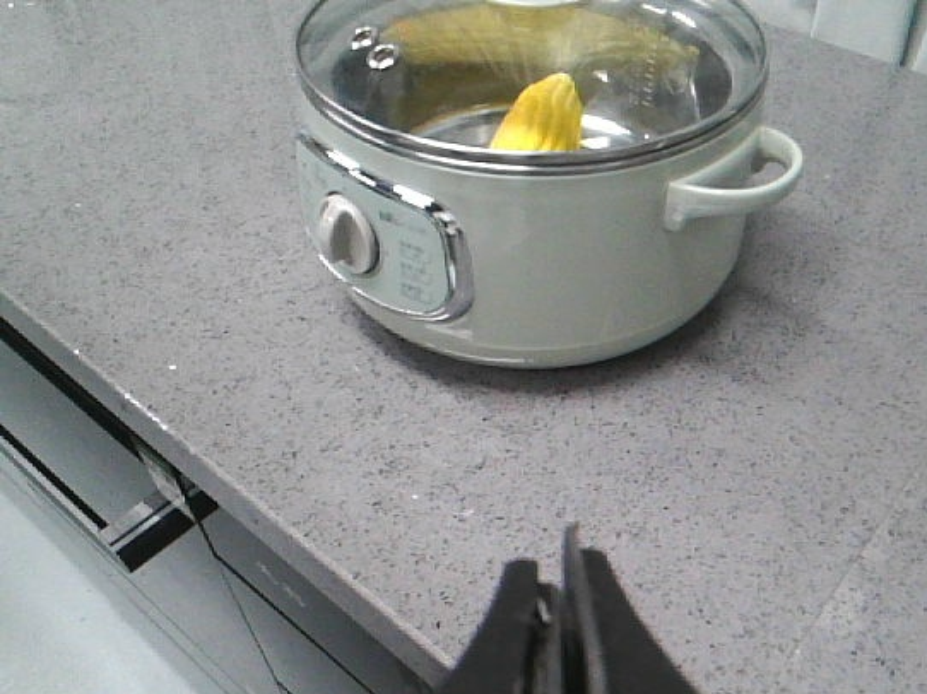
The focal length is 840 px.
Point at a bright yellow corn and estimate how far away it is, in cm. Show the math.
Location: (539, 115)
Opposite edges: (508, 111), (582, 111)
Span in the image = 582 - 508 = 74 px
True span ≈ 4.3 cm
Depth = focal length × true span / span in the image = 840 × 4.3 / 74 = 48.8 cm
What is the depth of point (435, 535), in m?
0.386
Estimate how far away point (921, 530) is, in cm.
39.3
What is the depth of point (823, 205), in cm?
57.4
